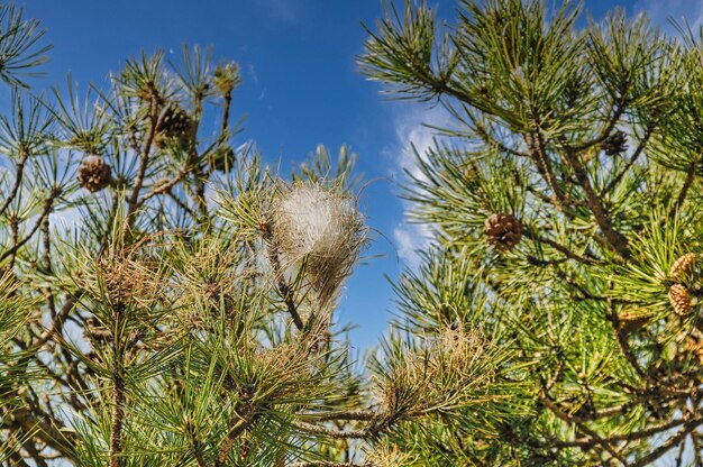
Question: From this photo, how wide is the pine cone @ (173, 126)?
Answer: About 62 millimeters across.

